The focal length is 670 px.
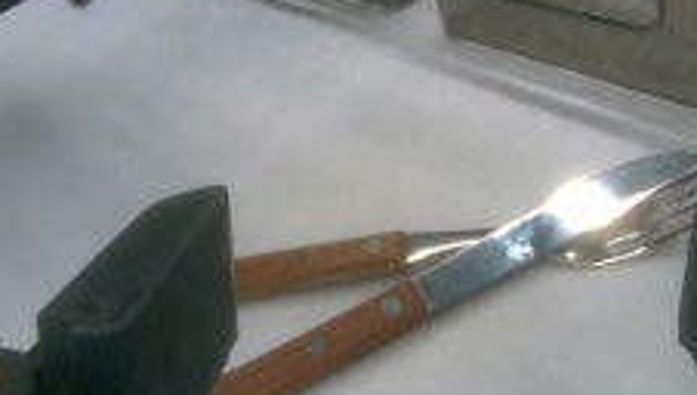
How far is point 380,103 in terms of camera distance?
303mm

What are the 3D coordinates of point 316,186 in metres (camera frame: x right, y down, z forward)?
(-0.013, -0.005, 0.279)

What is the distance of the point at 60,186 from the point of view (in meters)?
0.34

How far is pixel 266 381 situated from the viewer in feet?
0.69

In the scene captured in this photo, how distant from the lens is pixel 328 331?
0.21 metres

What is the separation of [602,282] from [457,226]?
5.5 centimetres

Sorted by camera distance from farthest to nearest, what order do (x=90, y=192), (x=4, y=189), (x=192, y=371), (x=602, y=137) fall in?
(x=4, y=189) > (x=90, y=192) > (x=602, y=137) > (x=192, y=371)

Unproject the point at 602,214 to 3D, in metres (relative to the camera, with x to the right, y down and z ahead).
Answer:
(0.085, 0.006, 0.217)

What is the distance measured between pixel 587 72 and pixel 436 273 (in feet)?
0.38

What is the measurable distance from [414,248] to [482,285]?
27 mm

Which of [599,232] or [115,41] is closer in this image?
[599,232]

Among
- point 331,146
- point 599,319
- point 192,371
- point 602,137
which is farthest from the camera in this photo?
point 331,146

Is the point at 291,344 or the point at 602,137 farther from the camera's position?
the point at 602,137

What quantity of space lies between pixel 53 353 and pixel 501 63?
0.26 metres

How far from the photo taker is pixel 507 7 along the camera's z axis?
27.5cm

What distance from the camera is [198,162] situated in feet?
1.04

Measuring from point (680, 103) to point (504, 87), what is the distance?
7.1 cm

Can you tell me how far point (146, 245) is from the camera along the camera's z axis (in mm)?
81

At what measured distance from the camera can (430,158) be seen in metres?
0.27

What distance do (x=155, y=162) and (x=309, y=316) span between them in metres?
0.13

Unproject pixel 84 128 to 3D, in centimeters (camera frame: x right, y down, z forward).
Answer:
(-14.0, -3.7, 36.8)

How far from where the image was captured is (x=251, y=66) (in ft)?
1.18

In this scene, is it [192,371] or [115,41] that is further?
[115,41]
